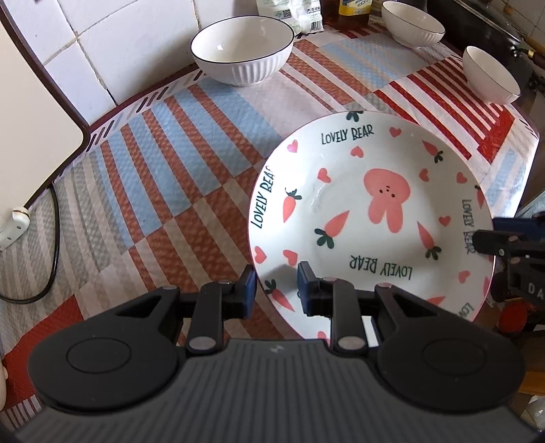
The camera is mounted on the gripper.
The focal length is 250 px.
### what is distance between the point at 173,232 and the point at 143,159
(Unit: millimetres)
About 97 mm

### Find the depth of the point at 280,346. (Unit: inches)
About 2.4 in

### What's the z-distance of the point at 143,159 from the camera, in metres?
About 0.247 m

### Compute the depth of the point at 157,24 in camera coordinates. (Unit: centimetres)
About 23.2 cm

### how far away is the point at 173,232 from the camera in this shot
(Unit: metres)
About 0.216 m

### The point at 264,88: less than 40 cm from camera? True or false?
True

